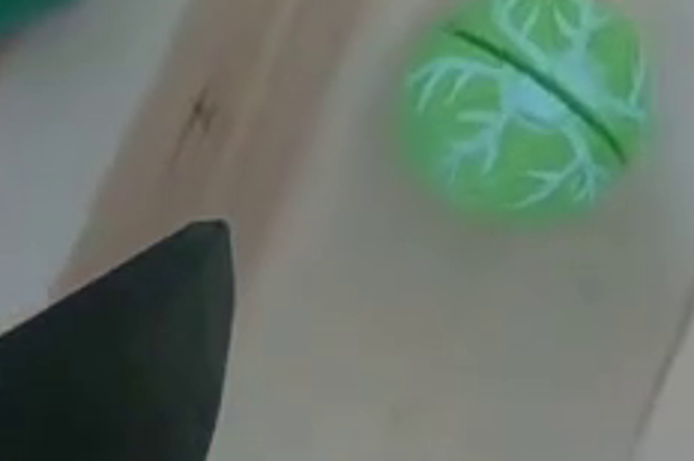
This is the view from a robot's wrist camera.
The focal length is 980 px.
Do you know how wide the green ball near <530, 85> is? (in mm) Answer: That'd be about 43 mm.
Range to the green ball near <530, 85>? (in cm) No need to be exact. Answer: It's roughly 18 cm from the lens.
